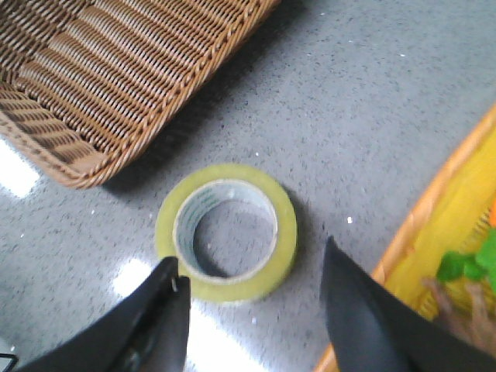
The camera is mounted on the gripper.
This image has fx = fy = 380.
Question: Report the depth value at the yellow tape roll at pixel (x=214, y=185).
Answer: The yellow tape roll at pixel (x=214, y=185) sits 0.306 meters from the camera.

Question: The yellow basket at pixel (x=448, y=218) — depth?
Answer: The yellow basket at pixel (x=448, y=218) has a depth from the camera of 0.276 meters.

Question: Tell me if the yellow tape roll at pixel (x=214, y=185) would slide into a 0.2 meters opening without touching the sides.
Answer: Yes

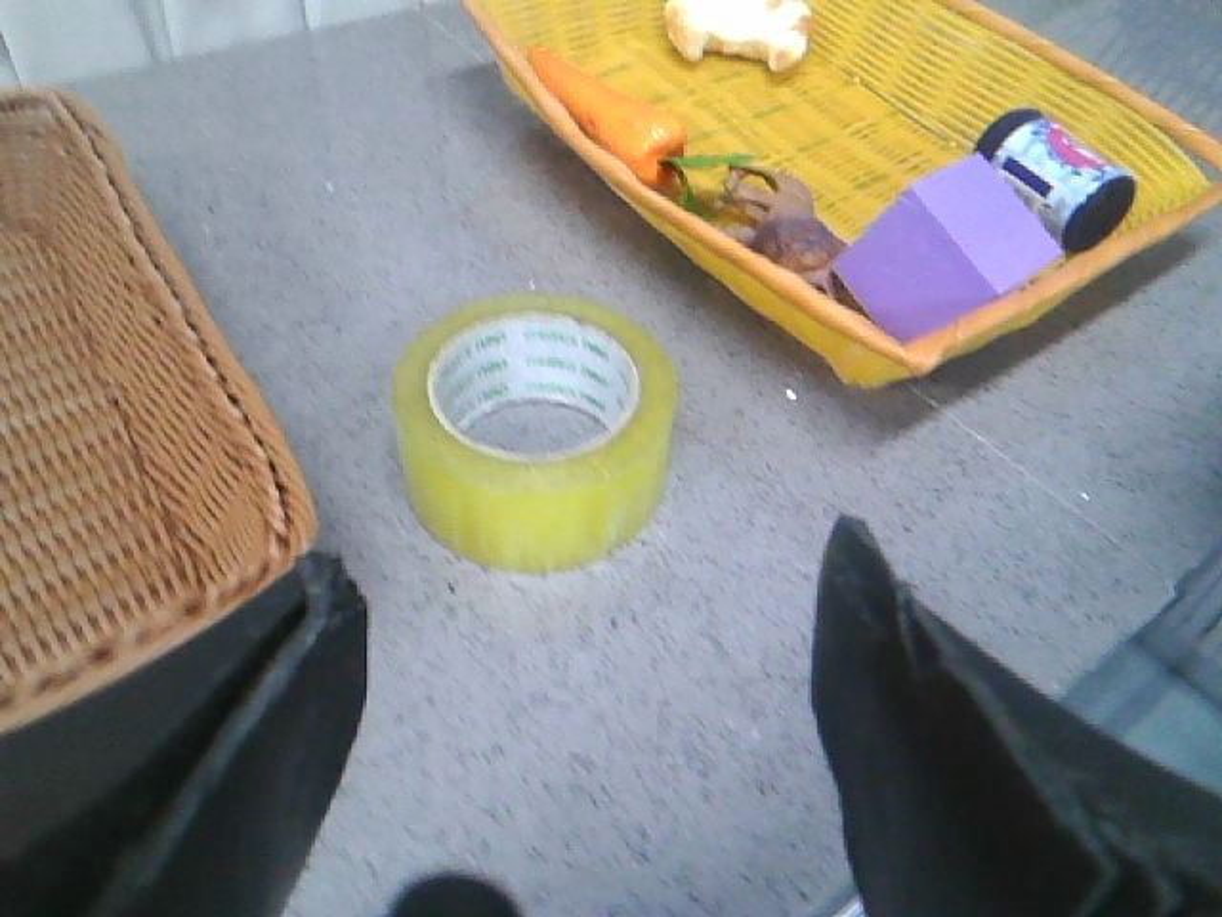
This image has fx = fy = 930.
Question: Report the depth value at the yellow basket at pixel (x=902, y=81).
Answer: The yellow basket at pixel (x=902, y=81) sits 0.617 meters from the camera.

Question: The tape at pixel (x=516, y=511) — depth?
Answer: The tape at pixel (x=516, y=511) has a depth from the camera of 0.334 meters.

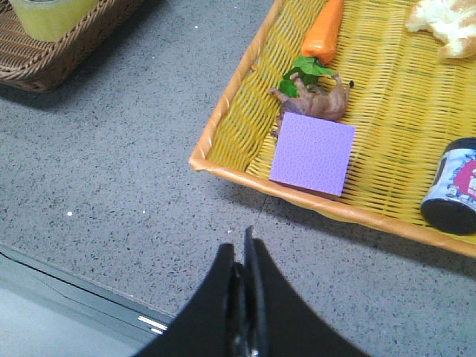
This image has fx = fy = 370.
Question: Report the depth value at the purple block at pixel (x=314, y=146).
Answer: The purple block at pixel (x=314, y=146) sits 0.302 meters from the camera.

Question: The yellow basket at pixel (x=412, y=103) — depth?
Answer: The yellow basket at pixel (x=412, y=103) has a depth from the camera of 0.418 meters.

